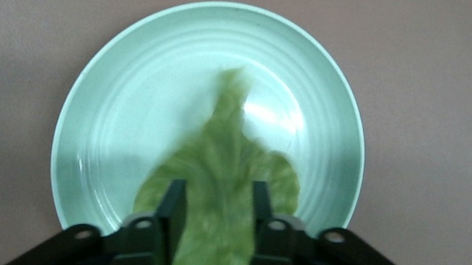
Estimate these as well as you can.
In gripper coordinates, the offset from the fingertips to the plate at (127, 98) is 6.4 cm left, 4.8 cm up and 5.9 cm forward.
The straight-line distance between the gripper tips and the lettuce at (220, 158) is 5.4 cm.
